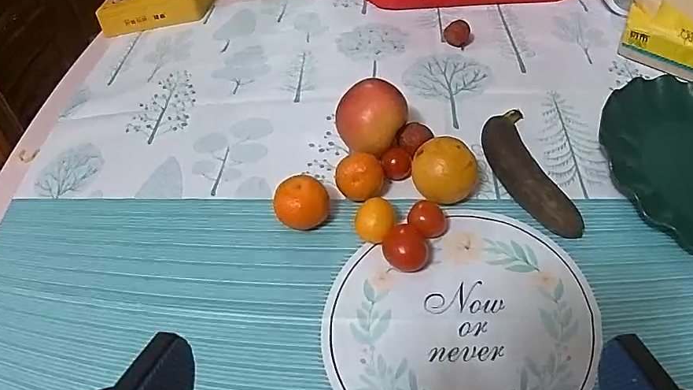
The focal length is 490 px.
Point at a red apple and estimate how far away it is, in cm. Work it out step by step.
Position in the image: (374, 105)
Opposite edges: (350, 149), (389, 83)
Apparent size = sqrt((389 - 350)^2 + (149 - 83)^2) = 77 px
Real size ≈ 6.7 cm
Distance = focal length * real size / apparent size = 490 * 6.7 / 77 = 42.6 cm
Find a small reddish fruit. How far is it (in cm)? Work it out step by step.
Position in the image: (403, 248)
Opposite edges: (386, 234), (425, 264)
Apparent size = sqrt((425 - 386)^2 + (264 - 234)^2) = 49 px
Real size ≈ 3.6 cm
Distance = focal length * real size / apparent size = 490 * 3.6 / 49 = 36.0 cm
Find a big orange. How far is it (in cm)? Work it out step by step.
Position in the image: (299, 202)
Opposite edges: (273, 202), (329, 202)
Apparent size = 329 - 273 = 56 px
Real size ≈ 4.5 cm
Distance = focal length * real size / apparent size = 490 * 4.5 / 56 = 39.4 cm
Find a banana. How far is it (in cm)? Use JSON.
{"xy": [513, 166], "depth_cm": 39.4}
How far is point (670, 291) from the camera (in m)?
0.34
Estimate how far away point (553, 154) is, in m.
0.44
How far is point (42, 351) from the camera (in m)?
0.33
